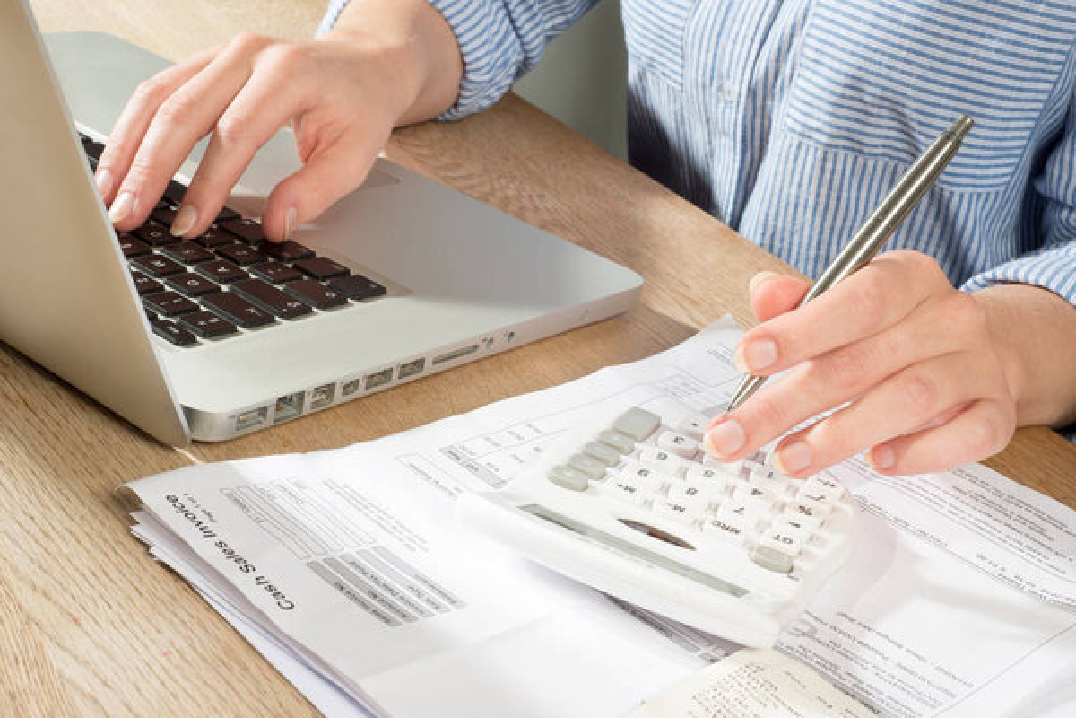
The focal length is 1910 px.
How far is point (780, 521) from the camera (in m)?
0.657
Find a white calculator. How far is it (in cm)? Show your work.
Position in the image: (673, 523)
Endpoints: (465, 494), (845, 559)
Apparent span = √((845 − 465)² + (559 − 494)²) = 386 px
Real span ≈ 13.1 cm
Distance from the camera = focal length × real span ÷ apparent span = 1910 × 13.1 ÷ 386 = 64.8 cm
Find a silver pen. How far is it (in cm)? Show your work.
Position in the image: (879, 227)
Endpoints: (725, 410), (969, 119)
Apparent span = √((969 − 725)² + (410 − 119)²) = 380 px
Real span ≈ 14.4 cm
Distance from the camera = focal length × real span ÷ apparent span = 1910 × 14.4 ÷ 380 = 72.4 cm
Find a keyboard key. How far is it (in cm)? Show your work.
Position in the image: (271, 298)
Endpoints: (234, 284), (309, 313)
Apparent span = √((309 − 234)² + (313 − 284)²) = 80 px
Real span ≈ 3.1 cm
Distance from the camera = focal length × real span ÷ apparent span = 1910 × 3.1 ÷ 80 = 74.0 cm
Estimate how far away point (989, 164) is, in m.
0.993
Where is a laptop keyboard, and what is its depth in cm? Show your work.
Position in the image: (228, 275)
Endpoints: (121, 246), (379, 297)
Apparent span = √((379 − 121)² + (297 − 246)²) = 263 px
Real span ≈ 10.4 cm
Distance from the camera = focal length × real span ÷ apparent span = 1910 × 10.4 ÷ 263 = 75.5 cm
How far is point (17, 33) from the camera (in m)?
0.602
